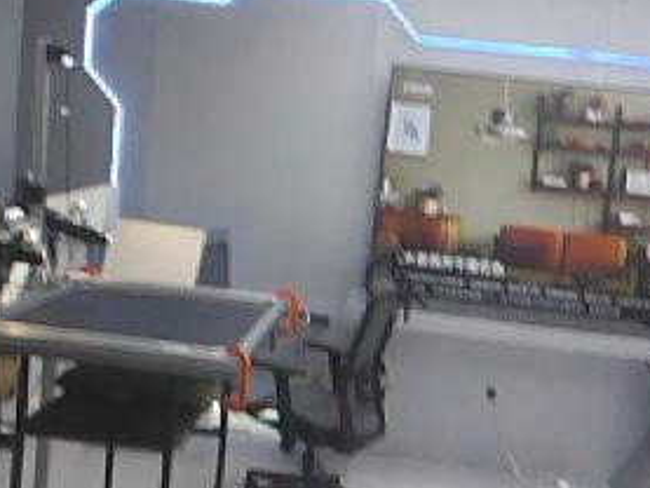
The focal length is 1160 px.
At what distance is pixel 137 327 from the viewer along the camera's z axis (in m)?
2.916

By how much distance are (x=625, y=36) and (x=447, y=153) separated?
998 millimetres

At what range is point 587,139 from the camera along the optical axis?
5.501m

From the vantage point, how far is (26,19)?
5.710 meters

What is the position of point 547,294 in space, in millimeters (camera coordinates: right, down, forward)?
(1057, 241, 5511)

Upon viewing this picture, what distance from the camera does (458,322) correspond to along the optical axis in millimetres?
5195

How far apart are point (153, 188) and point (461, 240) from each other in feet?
4.902

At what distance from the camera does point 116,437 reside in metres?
3.110

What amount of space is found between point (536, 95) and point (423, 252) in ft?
2.966

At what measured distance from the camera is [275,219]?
18.255 feet

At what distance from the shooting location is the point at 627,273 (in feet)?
18.056

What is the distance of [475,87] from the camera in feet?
18.122

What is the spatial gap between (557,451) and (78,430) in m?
2.971

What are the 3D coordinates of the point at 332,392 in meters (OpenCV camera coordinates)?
(0.030, 0.628, 4.845)

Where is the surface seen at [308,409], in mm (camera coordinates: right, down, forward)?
(-69, 694, 4820)

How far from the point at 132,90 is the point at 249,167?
0.674 meters

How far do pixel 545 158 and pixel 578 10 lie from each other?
2.340 ft

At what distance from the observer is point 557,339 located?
17.072 feet
